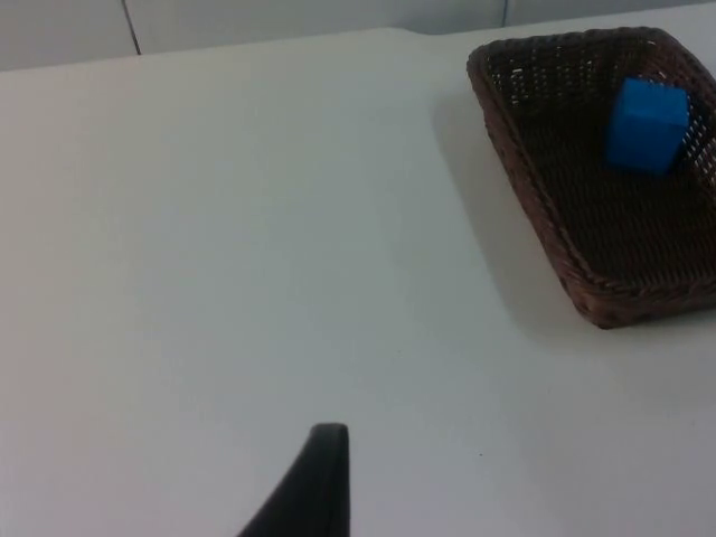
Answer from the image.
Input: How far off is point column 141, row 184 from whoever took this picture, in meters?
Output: 0.591
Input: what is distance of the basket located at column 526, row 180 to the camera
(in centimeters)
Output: 48.6
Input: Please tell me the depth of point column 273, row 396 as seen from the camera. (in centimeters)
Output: 45.2
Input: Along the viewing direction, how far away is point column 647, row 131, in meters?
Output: 0.536
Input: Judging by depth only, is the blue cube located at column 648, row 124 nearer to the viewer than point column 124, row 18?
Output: yes
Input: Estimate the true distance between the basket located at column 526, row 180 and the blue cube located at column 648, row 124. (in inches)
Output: 4.8
